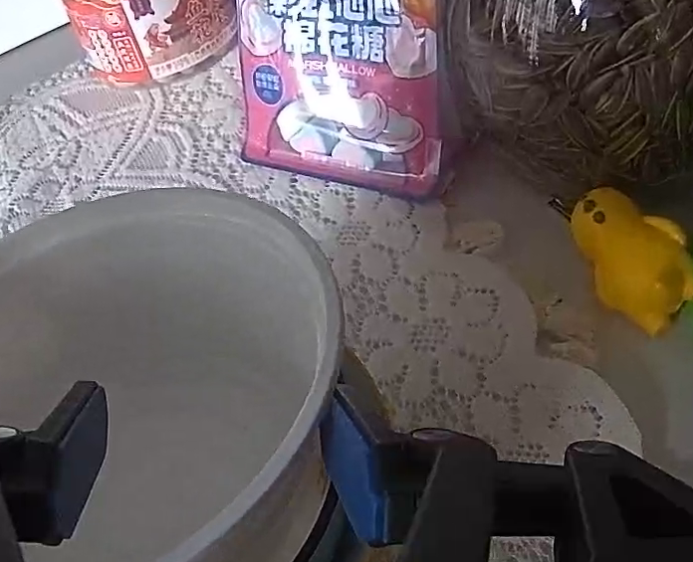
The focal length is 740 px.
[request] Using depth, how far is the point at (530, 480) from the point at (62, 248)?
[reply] 0.140 m
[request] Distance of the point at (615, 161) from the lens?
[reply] 0.309 m
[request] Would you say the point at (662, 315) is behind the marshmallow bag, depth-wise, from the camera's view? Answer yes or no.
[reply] no
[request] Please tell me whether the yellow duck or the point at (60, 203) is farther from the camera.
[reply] the point at (60, 203)
